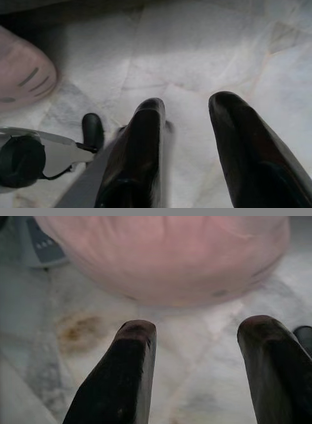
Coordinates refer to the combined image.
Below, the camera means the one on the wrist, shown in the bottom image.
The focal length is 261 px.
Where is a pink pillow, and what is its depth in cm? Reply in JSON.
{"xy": [166, 231], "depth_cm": 35.5}
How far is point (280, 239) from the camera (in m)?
0.42
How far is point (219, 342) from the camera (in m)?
0.64
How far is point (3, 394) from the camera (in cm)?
81.7
